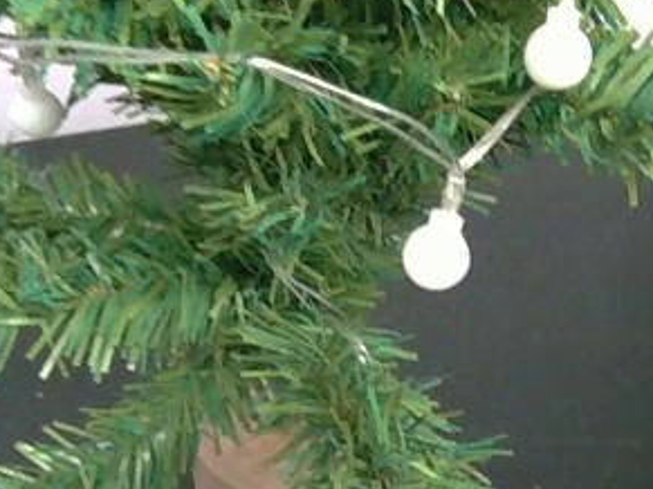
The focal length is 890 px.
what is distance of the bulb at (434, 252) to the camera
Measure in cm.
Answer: 20 centimetres from the camera.
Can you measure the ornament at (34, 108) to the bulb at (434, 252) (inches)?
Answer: About 5 inches apart.
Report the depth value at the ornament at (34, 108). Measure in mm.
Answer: Looks like 263 millimetres.
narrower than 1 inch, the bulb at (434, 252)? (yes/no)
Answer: Yes
